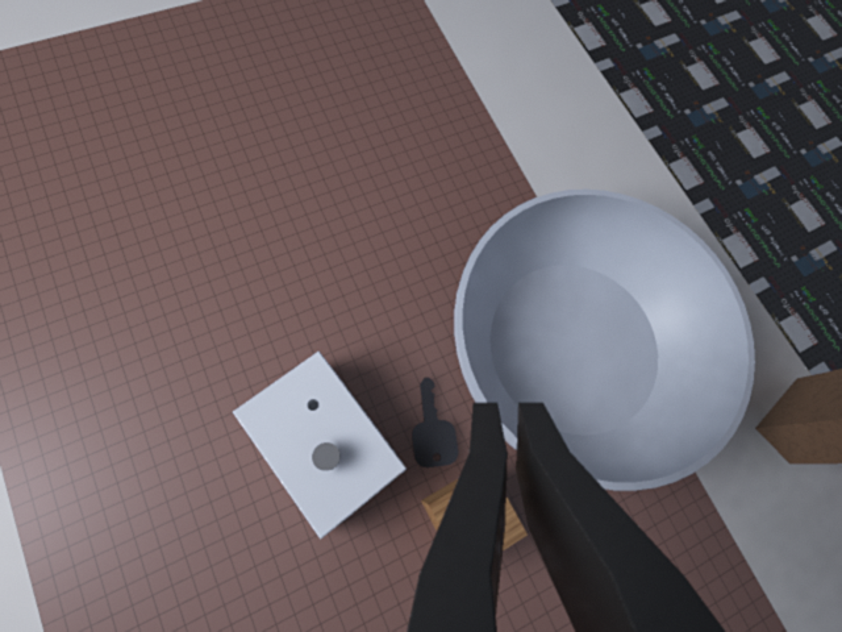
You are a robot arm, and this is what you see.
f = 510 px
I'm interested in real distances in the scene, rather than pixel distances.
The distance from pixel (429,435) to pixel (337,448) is 2.2 inches.
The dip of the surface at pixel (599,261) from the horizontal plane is 42 degrees.
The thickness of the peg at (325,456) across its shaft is 0.4 inches.
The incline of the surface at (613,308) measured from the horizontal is 0 degrees.
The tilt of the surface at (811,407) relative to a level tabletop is 90 degrees.
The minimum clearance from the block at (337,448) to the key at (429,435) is 0.3 inches.
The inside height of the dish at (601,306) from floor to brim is 1.5 inches.
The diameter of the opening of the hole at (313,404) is 0.2 inches.
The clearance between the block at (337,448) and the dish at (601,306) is 1.6 inches.
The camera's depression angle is 72 degrees.
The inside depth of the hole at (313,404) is 0.3 inches.
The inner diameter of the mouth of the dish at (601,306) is 5.3 inches.
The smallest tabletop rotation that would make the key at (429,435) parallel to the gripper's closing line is 83 degrees.
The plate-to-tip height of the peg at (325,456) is 0.3 inches.
